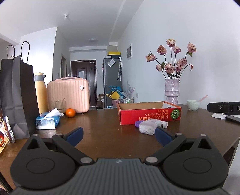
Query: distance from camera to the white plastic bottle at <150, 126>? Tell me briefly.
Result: I'd estimate 394 millimetres.
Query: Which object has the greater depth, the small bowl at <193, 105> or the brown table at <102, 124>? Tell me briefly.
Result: The small bowl is more distant.
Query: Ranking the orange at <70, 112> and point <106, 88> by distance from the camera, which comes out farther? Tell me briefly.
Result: point <106, 88>
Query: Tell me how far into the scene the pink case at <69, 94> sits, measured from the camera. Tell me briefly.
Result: Its depth is about 699 millimetres.
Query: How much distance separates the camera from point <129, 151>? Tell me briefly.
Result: About 296 millimetres.
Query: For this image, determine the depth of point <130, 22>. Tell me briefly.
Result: About 2338 millimetres from the camera.
